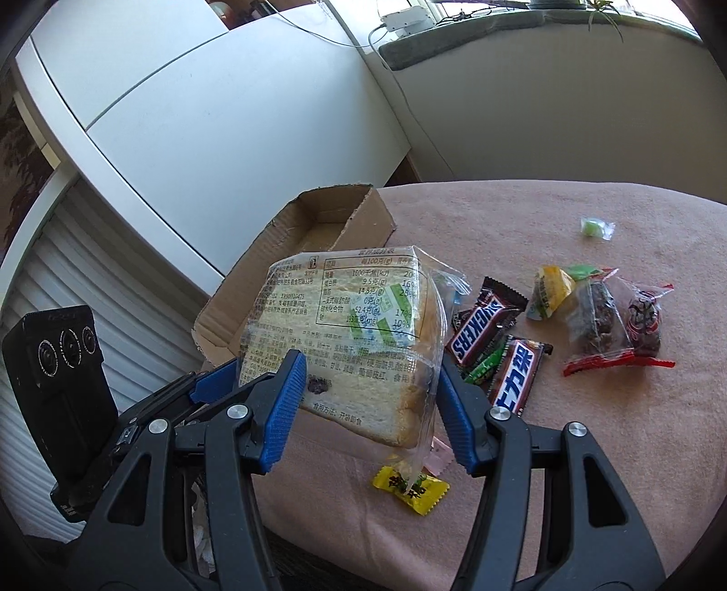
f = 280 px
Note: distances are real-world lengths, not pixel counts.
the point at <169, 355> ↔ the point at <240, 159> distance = 40 centimetres
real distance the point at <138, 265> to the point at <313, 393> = 49 centimetres
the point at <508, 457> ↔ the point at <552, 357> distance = 15 centimetres
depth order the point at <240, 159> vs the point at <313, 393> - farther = the point at <240, 159>
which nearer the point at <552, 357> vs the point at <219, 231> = the point at <552, 357>
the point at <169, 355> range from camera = 46 centimetres
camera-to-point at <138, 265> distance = 39 centimetres
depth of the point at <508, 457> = 5 centimetres
